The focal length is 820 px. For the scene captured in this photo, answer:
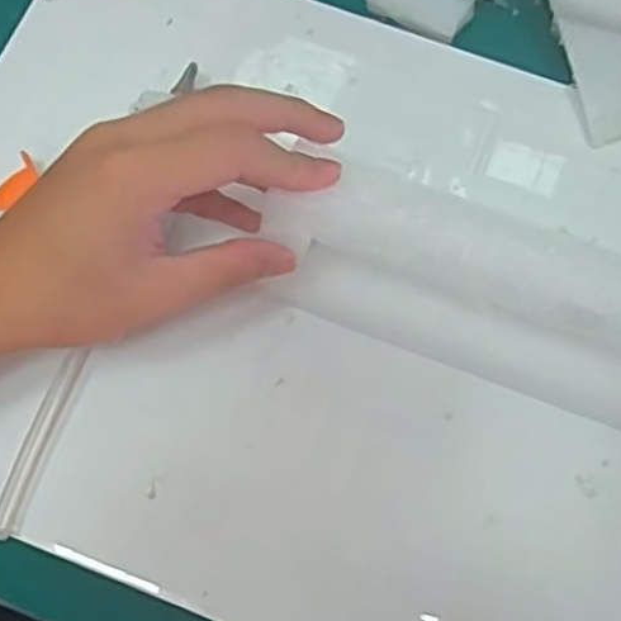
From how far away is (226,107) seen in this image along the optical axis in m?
0.30

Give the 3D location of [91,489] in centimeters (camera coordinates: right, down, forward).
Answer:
(-9.4, 7.7, 35.6)

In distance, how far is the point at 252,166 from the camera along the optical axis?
0.29 m

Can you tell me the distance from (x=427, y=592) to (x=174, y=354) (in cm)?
15.3

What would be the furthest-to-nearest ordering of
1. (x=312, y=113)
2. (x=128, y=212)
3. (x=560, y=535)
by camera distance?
(x=560, y=535), (x=312, y=113), (x=128, y=212)

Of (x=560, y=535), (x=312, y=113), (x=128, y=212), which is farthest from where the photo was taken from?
(x=560, y=535)

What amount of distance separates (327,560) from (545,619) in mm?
95

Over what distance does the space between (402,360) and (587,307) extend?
100 millimetres

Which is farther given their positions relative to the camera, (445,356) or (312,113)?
(445,356)

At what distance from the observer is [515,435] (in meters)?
0.36

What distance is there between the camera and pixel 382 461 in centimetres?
36.5

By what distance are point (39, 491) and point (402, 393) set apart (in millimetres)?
162

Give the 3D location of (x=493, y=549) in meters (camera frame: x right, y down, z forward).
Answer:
(0.079, 0.104, 0.355)

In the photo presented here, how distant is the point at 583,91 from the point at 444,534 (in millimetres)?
222

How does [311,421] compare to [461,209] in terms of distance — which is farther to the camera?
[311,421]

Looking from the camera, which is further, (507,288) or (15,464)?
(15,464)

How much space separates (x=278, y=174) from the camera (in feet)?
0.97

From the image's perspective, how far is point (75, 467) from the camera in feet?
1.18

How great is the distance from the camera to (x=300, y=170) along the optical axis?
0.30 meters

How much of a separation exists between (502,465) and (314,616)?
104 mm

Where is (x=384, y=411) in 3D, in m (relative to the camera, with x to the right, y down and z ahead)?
(0.033, 0.045, 0.368)

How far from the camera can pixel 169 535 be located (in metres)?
0.35

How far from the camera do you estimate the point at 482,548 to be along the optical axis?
356 millimetres
